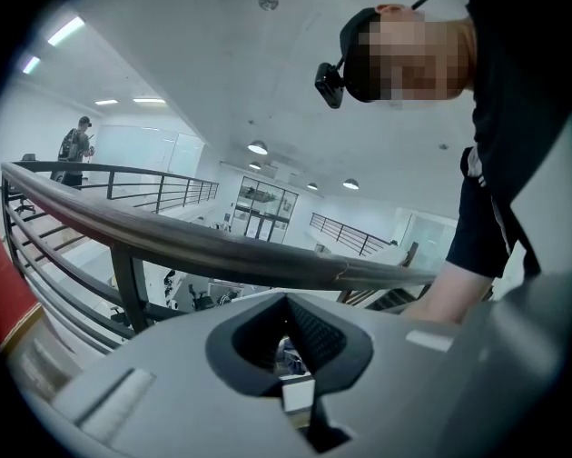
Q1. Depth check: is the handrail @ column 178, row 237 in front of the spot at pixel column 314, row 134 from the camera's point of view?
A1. Yes

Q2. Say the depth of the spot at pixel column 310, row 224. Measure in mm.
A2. Approx. 8235 mm

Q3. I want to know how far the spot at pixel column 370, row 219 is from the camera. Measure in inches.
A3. Approx. 184.6 in

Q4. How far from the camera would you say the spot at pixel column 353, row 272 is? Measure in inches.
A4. Approx. 10.8 in

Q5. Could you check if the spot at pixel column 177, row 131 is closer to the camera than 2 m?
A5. No

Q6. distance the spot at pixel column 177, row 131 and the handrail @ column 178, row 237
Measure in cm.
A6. Approx. 524.0 cm

